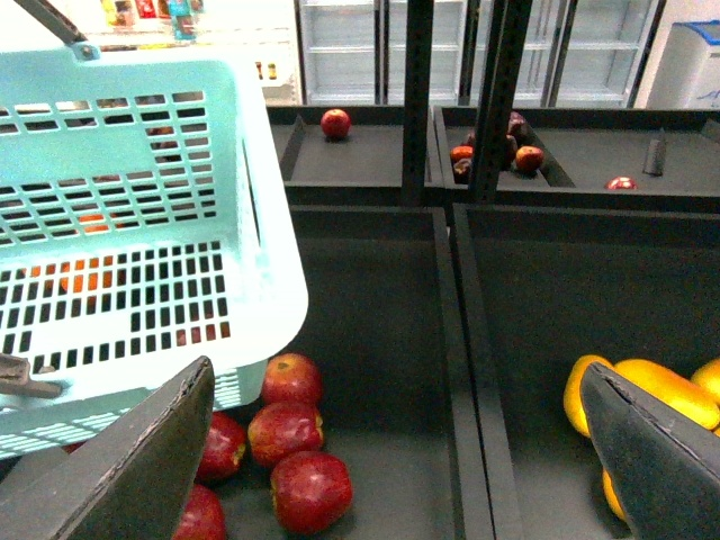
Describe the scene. A pale mint-green plastic basket is held tilted above dark bins, with red apples beneath it. Yellow-orange, rounded produce lies in the bin on the right, and a few more red fruits sit in the bins further back. Behind them are glass-fronted cabinets with shelves, and dark gripper fingers show at the lower edges.
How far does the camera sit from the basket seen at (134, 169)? Approximately 40.6 cm.
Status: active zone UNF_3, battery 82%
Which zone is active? UNF_3
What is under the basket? Red apples
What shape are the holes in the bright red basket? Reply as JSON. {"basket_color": "pale mint green", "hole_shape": "rectangular slots", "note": "the basket is not bright red"}
